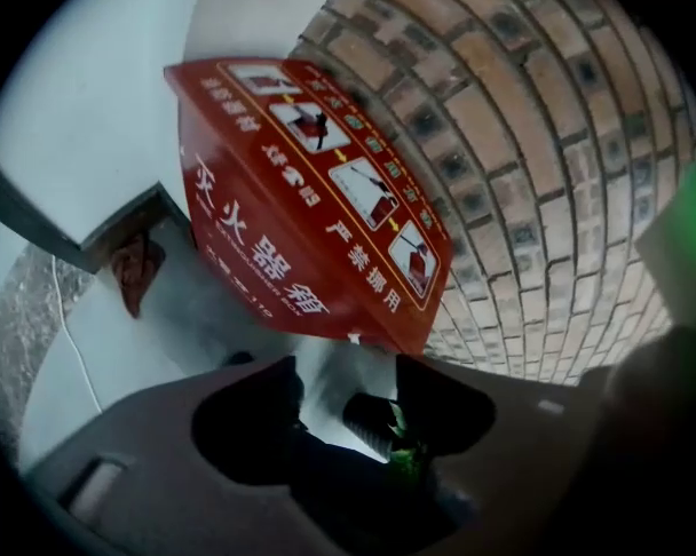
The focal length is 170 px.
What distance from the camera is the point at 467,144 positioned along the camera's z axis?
169 millimetres

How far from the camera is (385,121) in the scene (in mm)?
198

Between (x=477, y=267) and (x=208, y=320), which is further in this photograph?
(x=208, y=320)

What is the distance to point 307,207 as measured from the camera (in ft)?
0.351

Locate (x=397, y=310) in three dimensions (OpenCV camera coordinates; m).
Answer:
(0.041, 0.027, 0.138)

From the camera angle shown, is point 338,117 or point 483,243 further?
point 483,243

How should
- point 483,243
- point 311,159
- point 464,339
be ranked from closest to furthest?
point 311,159 → point 483,243 → point 464,339

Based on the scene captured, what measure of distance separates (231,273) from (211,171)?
26.8cm

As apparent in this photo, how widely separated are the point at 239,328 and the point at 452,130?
0.761 metres

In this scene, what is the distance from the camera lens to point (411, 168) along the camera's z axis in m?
0.234

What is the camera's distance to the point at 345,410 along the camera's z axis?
0.713 meters

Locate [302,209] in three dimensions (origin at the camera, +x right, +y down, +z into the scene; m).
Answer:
(-0.029, -0.044, 0.105)

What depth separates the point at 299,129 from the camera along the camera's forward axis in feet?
0.376

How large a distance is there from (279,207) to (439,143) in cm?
24.1

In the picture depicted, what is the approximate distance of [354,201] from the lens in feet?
0.436

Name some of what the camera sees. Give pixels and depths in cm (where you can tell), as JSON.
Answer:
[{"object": "brick wall", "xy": [535, 158]}, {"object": "white cable", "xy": [71, 340]}, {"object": "red fire extinguisher box", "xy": [317, 204], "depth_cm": 11.2}]

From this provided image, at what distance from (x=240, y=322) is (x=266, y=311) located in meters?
0.266

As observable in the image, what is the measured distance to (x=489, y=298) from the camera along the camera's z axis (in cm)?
32.3
